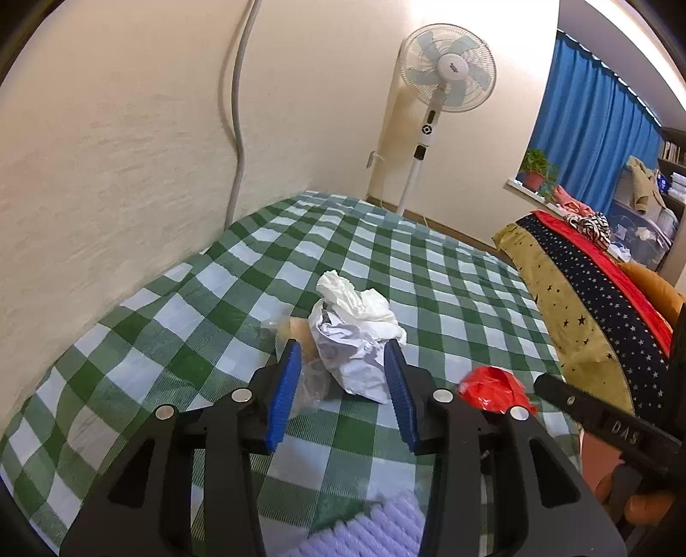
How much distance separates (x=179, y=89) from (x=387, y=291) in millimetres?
294

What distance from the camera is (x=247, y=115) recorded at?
24.4 cm

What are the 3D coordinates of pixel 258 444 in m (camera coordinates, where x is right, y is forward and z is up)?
(-0.025, 0.064, -0.048)

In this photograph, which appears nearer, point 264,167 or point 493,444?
point 493,444

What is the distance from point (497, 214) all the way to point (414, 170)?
628 millimetres

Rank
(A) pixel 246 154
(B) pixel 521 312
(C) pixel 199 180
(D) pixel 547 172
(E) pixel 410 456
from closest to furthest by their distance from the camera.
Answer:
(E) pixel 410 456 → (C) pixel 199 180 → (A) pixel 246 154 → (B) pixel 521 312 → (D) pixel 547 172

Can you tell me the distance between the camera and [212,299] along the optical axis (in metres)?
0.20

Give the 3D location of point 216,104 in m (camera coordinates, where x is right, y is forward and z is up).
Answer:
(-0.122, 0.191, 0.169)

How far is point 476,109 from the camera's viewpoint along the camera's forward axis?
106.1 cm

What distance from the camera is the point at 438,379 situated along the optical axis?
210mm

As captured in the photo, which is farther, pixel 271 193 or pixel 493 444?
pixel 271 193

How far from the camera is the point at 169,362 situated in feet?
0.46

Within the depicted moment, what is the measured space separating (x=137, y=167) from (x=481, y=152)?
1.52 meters

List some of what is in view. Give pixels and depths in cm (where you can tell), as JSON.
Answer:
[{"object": "standing fan", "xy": [446, 69], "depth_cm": 75.6}, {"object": "white tissue", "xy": [355, 295], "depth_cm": 19.3}, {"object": "grey cable", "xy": [237, 128]}, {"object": "crumpled white paper ball", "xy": [355, 360], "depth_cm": 15.3}, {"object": "green checked tablecloth", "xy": [450, 300], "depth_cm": 31.8}, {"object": "cream wall", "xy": [128, 171], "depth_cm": 13.6}]

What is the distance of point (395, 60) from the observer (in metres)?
0.79

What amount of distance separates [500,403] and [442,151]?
55.14 inches

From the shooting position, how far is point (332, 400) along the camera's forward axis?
0.569ft

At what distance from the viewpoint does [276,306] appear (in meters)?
0.23
